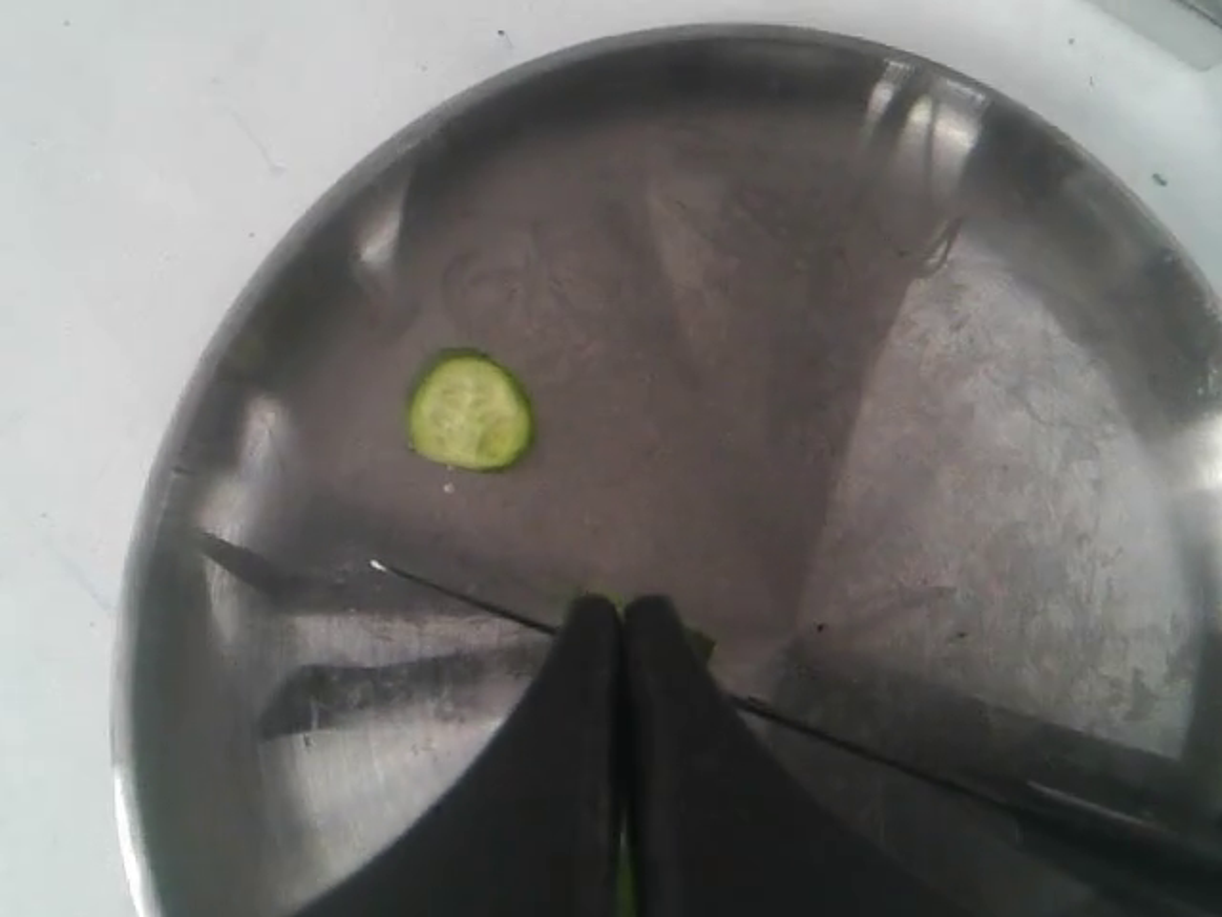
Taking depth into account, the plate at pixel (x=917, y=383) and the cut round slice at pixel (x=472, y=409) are eleven centimetres apart.
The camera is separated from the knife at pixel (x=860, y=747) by twenty-one centimetres.
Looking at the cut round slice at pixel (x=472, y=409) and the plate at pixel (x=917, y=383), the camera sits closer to the cut round slice.
